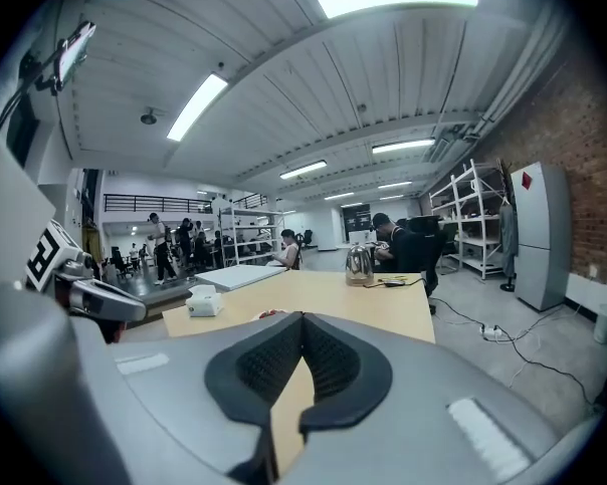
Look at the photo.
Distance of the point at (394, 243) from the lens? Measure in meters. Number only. 1.395
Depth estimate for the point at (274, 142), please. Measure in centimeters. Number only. 251.4
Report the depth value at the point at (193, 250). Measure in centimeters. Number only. 413.6
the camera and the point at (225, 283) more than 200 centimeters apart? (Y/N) N
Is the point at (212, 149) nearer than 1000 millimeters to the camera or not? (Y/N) N
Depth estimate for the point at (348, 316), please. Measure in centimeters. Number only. 48.5
